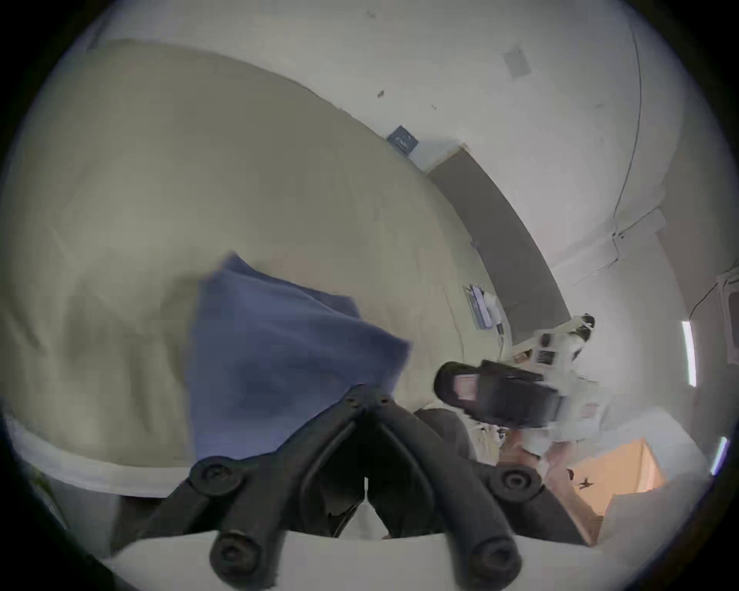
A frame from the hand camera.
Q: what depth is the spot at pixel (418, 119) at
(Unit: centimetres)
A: approximately 94.0 centimetres
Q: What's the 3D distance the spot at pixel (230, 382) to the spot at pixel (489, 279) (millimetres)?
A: approximately 1002 millimetres
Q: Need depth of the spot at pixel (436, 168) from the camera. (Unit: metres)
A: approximately 1.179 metres
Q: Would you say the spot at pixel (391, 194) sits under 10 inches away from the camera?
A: no
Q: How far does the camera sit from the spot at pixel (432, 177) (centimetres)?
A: approximately 118.9 centimetres
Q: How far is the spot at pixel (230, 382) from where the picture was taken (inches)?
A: approximately 5.6 inches
